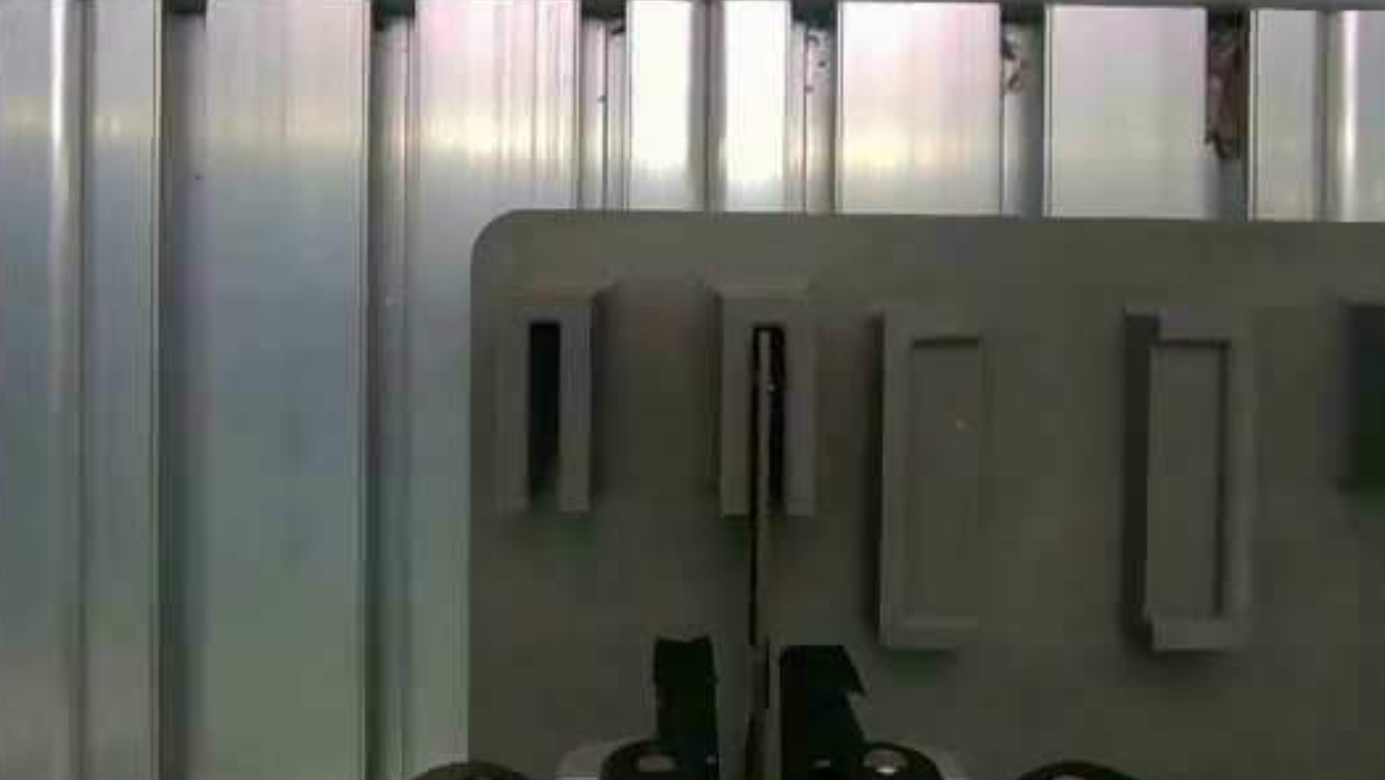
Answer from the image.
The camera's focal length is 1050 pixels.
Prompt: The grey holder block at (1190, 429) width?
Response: About 0.021 metres

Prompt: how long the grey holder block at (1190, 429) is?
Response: About 0.059 metres

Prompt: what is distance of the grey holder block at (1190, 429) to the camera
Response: About 0.182 metres

